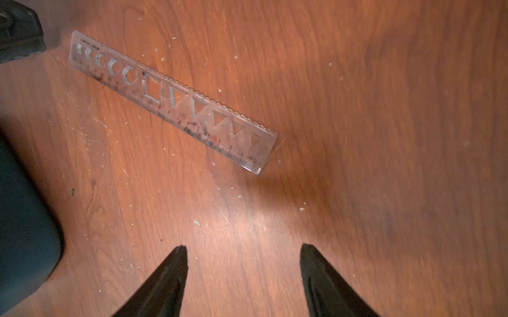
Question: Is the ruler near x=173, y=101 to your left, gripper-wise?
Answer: yes

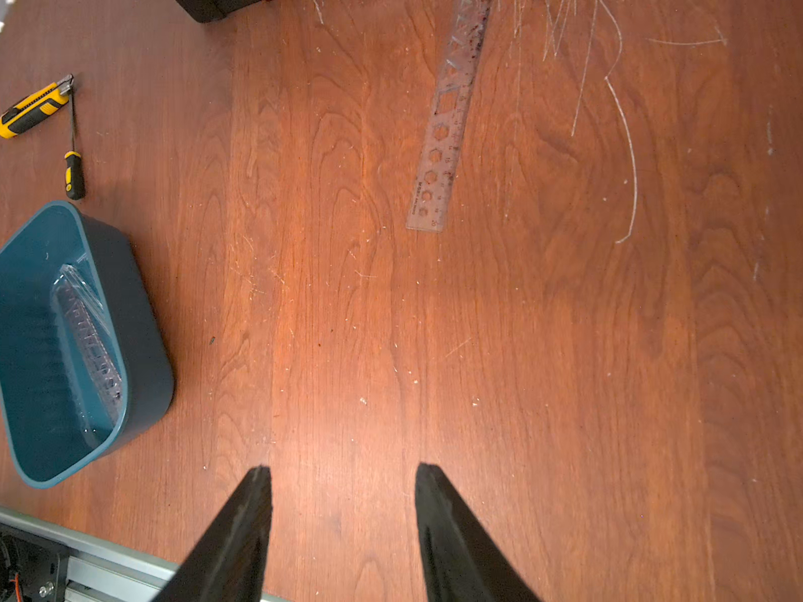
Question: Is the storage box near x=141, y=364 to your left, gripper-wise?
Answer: yes

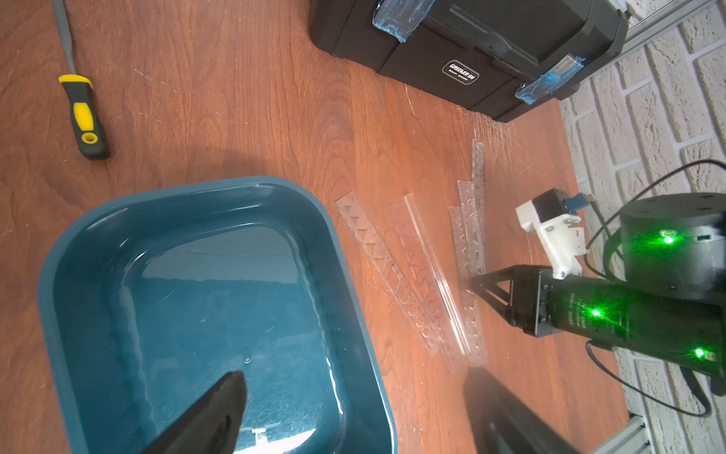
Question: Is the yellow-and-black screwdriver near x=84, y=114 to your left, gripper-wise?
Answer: yes

